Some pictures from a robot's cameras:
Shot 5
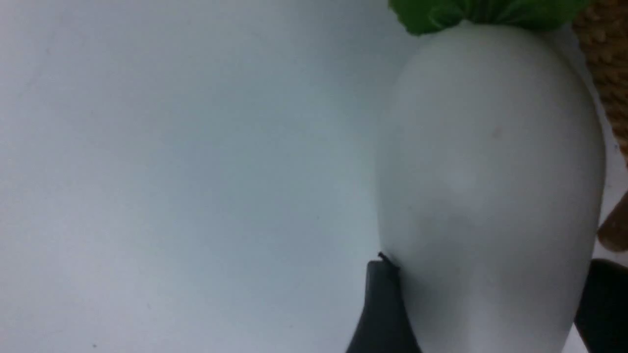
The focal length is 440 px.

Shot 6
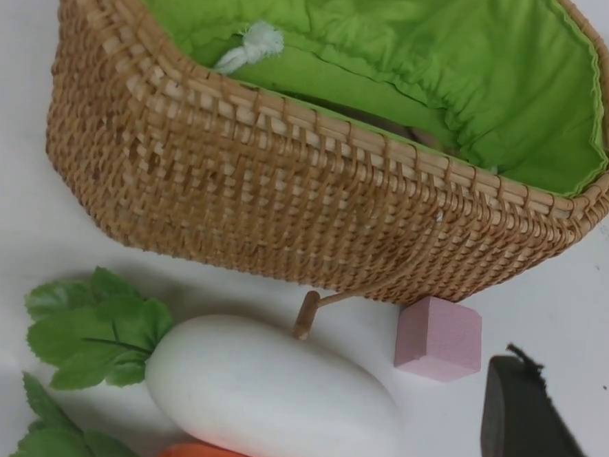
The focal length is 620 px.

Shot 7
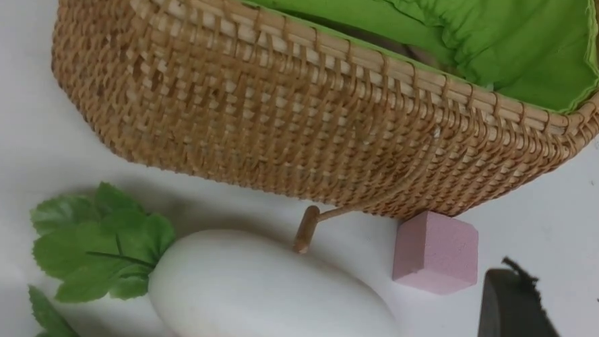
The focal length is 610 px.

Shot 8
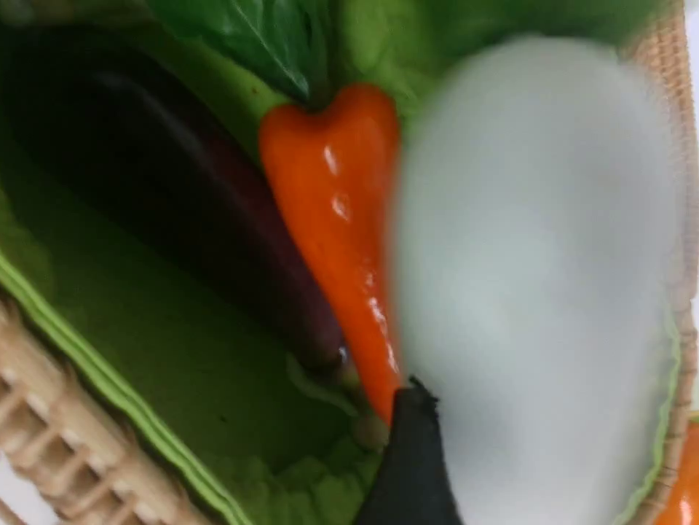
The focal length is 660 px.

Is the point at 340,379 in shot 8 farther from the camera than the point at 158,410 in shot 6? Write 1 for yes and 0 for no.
0

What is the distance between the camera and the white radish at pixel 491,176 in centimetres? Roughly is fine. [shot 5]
About 9 centimetres.

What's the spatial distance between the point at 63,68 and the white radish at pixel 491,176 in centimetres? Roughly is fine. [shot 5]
About 11 centimetres.

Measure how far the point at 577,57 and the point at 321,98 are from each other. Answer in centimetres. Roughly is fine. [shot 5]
About 8 centimetres.

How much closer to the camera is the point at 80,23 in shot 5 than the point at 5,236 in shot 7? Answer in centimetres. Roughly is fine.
17 centimetres.

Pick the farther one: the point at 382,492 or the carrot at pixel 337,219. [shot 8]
The carrot at pixel 337,219.

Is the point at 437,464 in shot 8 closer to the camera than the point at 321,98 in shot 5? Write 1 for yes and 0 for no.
1

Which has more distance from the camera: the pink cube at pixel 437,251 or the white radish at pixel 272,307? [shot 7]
The pink cube.

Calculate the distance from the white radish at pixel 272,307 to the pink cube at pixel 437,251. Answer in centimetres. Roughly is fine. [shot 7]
About 11 centimetres.

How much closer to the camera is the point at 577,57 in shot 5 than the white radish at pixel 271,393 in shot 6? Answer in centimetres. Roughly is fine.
14 centimetres.

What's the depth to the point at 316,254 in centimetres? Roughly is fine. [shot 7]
About 35 centimetres.

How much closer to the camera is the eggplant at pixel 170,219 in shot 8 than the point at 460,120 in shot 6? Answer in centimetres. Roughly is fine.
21 centimetres.

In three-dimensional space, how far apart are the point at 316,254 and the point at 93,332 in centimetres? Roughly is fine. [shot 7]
About 12 centimetres.

